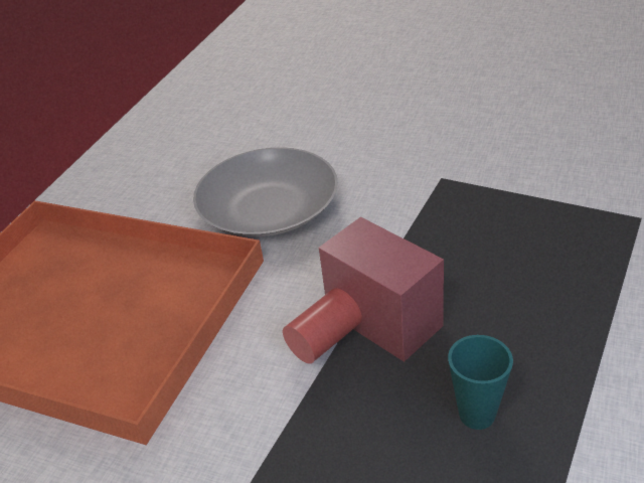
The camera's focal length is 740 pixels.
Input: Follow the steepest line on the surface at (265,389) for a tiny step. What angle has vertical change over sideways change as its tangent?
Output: 0 degrees
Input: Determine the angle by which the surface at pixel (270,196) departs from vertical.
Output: 90 degrees
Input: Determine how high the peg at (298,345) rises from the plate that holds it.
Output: 61mm
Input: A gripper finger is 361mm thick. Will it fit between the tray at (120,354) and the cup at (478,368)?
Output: no
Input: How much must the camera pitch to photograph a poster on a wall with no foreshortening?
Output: 40 degrees
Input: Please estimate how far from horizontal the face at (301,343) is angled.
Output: 89 degrees
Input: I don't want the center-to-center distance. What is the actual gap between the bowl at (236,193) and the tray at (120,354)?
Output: 4mm
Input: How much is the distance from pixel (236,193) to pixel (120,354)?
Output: 257mm
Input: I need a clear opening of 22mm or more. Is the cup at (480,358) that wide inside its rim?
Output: yes
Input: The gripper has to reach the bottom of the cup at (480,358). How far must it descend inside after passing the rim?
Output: 67mm
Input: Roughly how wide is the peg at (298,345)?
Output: 41mm
